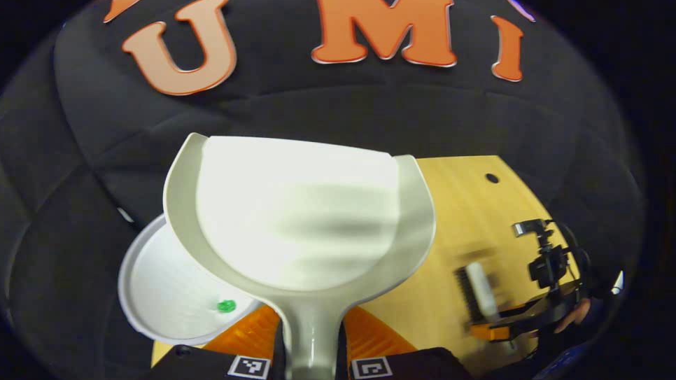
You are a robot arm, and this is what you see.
Is the pale dustpan @ column 299, row 225 nearer than 9 centimetres to the camera or not? Return a boolean.
=> false
The point at column 204, row 178 and the point at column 298, row 325: which of them is farther from the lens?
=> the point at column 204, row 178
Depth ordering question: the point at column 348, row 196 in front of the point at column 343, row 325 relative to the camera? Return a boolean.
=> false
